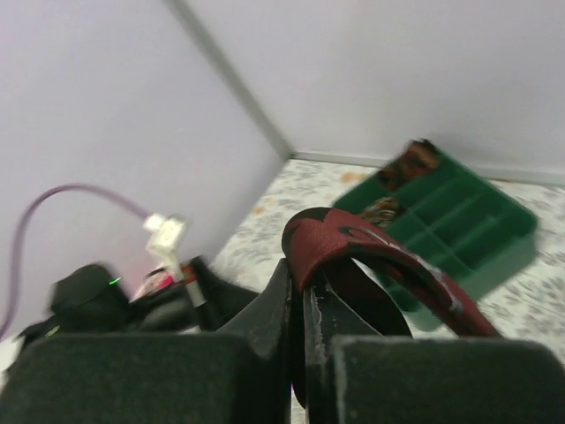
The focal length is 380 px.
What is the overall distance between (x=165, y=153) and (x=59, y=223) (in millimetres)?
269

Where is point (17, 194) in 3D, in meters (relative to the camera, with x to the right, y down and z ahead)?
(-0.501, -0.032, 0.745)

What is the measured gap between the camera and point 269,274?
0.844 meters

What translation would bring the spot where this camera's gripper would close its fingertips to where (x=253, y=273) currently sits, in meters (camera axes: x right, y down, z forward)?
(-0.072, 0.120, 0.729)

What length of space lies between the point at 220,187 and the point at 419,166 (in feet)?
1.760

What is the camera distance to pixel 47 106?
0.750m

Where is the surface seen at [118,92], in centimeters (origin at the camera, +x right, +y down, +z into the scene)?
(-34.6, -25.3, 82.8)

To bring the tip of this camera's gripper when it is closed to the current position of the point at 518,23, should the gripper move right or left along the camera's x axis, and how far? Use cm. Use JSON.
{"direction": "right", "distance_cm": 29.9}

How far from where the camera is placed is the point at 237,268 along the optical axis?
3.014 feet

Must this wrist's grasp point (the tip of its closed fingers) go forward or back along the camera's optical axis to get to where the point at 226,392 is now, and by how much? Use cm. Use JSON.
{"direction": "back", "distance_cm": 11.8}

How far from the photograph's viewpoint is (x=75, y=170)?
802 mm

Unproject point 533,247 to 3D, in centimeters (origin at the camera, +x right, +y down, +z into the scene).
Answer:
(35.7, 5.1, 51.9)

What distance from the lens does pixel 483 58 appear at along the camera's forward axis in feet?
1.791

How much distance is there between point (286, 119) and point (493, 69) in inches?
21.87

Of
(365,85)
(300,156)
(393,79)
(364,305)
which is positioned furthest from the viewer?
(300,156)

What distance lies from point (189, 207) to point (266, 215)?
195 mm

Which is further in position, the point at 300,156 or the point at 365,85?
the point at 300,156

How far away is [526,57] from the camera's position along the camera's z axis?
50.5 cm

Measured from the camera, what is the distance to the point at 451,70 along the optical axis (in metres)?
0.594

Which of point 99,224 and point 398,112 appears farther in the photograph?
point 99,224

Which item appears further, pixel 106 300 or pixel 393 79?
pixel 393 79

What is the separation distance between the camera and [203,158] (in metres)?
0.983

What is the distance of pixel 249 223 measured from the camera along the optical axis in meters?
1.012

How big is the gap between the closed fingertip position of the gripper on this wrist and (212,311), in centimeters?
32.8

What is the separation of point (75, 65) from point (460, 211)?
0.768 m

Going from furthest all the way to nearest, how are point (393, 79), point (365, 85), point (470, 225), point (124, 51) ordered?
1. point (124, 51)
2. point (365, 85)
3. point (393, 79)
4. point (470, 225)

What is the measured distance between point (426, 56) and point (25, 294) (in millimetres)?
873
